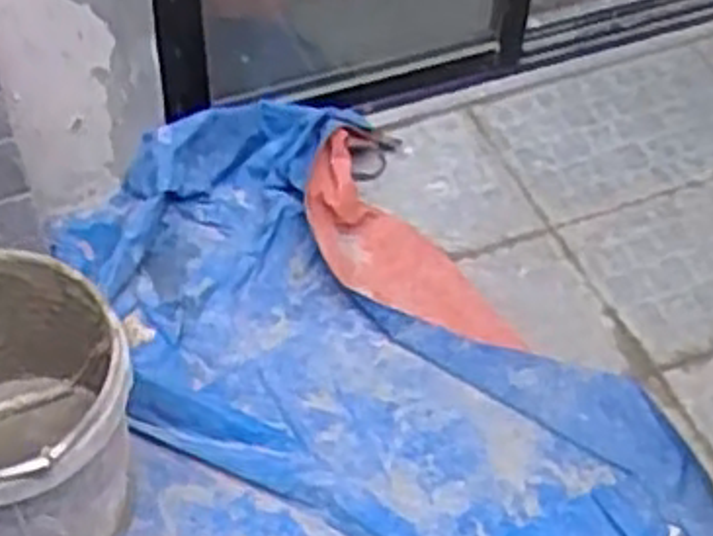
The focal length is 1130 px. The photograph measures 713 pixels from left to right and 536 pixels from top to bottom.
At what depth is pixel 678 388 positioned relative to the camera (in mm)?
1557

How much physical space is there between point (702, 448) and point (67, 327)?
0.840 m

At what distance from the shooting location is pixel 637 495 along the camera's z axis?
143.0 cm

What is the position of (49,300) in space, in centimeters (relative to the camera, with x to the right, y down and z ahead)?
(-36.0, 3.8, 130.8)

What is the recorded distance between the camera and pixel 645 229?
1698 mm

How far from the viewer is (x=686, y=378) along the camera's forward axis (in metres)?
1.568

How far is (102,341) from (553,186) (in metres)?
0.788

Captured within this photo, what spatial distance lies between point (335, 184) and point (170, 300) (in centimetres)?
29.9

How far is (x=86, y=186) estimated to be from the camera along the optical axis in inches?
67.78

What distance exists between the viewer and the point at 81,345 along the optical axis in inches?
51.85

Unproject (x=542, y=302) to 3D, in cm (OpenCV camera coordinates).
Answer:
(26.6, 5.0, 163.1)

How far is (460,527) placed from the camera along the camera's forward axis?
4.674ft

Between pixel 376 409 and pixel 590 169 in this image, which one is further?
pixel 590 169

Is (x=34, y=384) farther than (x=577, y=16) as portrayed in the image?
No

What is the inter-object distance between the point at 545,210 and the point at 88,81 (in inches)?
27.69

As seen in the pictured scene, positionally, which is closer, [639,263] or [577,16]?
[639,263]

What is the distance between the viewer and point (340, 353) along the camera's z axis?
1610mm

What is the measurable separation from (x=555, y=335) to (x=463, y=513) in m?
0.313

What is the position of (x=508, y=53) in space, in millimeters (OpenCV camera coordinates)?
(246, -345, 1872)

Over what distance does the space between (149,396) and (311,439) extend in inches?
8.82

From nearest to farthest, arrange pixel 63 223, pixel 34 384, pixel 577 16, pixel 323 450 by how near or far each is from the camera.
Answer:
pixel 34 384 → pixel 323 450 → pixel 63 223 → pixel 577 16

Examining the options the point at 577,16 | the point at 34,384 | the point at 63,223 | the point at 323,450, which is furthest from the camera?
the point at 577,16

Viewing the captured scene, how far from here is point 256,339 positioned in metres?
1.601
